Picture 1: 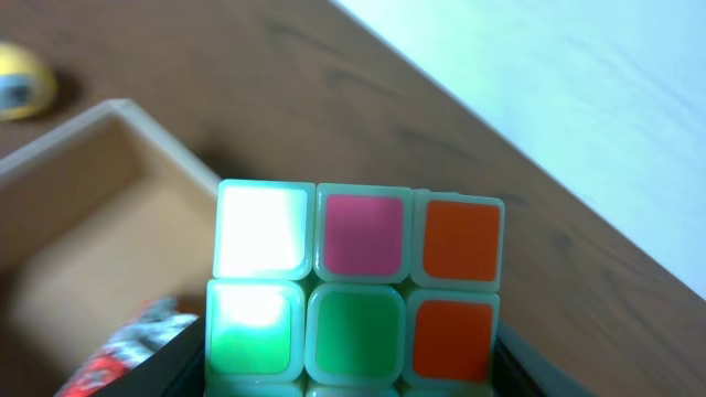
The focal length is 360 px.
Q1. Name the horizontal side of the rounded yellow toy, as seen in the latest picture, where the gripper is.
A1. Right.

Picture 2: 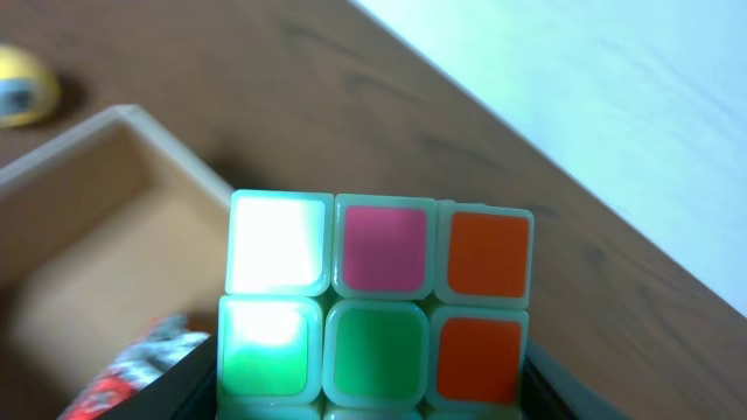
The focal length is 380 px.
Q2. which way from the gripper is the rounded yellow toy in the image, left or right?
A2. Left.

